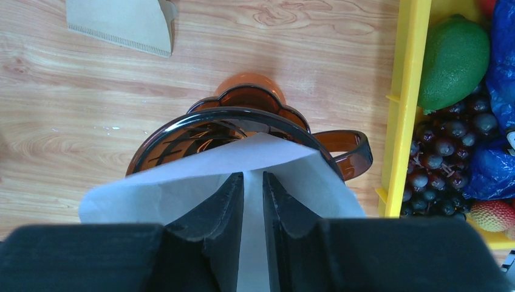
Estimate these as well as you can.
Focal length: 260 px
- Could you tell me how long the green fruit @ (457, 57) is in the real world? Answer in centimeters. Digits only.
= 8.1
